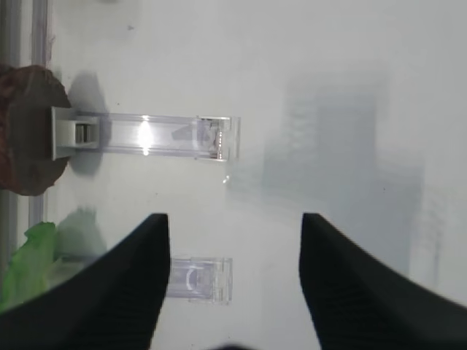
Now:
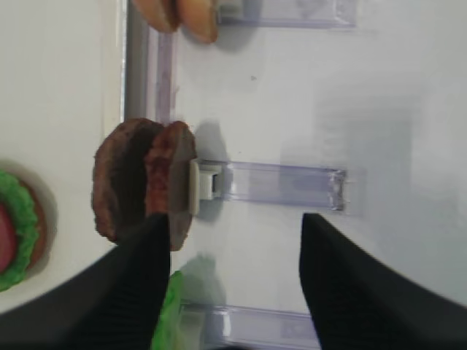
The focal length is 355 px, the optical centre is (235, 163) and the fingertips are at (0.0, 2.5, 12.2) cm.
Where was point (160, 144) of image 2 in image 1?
[3, 82]
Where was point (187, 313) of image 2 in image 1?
[65, 264]
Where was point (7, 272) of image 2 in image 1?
out of view
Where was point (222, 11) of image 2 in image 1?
out of view
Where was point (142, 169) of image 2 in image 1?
out of view
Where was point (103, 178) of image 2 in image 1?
out of view
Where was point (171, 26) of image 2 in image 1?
out of view
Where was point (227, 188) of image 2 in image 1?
[106, 140]
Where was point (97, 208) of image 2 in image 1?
out of view
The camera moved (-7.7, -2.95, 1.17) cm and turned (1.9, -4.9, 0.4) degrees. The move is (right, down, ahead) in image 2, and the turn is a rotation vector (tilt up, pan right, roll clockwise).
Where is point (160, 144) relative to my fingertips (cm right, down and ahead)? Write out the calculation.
Same point in image 1: (3, 82)
Lens distortion: small
Without the rotation = (3, 82) rotated by (-1.9, 4.9, -0.4) degrees = (45, 99)
Shift in x = 45 - 160 = -115 px
Pixels from centre = 45 - 235 = -190 px
Depth = (focal length * move right - pixels from centre * move ahead) / shift = (355 * (-7.7) - (-190) * 1.17) / (-115) = (-2733.5 - (-222.3)) / (-115) = -2511.2 / (-115) = 21.8 cm
Right of the camera = (x - centre x) * depth / focal length = (160 - 235) * 21.8 / 355 = -4.6 cm
Down from the camera = (y - centre y) * depth / focal length = (144 - 163) * 21.8 / 355 = -1.2 cm
Offset = (right, down, depth) - fingertips = (-4.6, -1.2, 21.8) - (0.0, 2.5, 12.2) = (-4.6, -3.7, 9.6) cm
Between the fingers? no
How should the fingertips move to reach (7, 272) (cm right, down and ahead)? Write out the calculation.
Same point in image 1: out of view, so can't triangulate
Depth by eye ~ 29.9 cm
Right of the camera ~ -19.0 cm
Down from the camera ~ 9.0 cm
Offset = (right, down, depth) - fingertips = (-19.0, 9.0, 29.9) - (0.0, 2.5, 12.2) = (-19.0, 6.5, 17.7) cm
Between the fingers? no
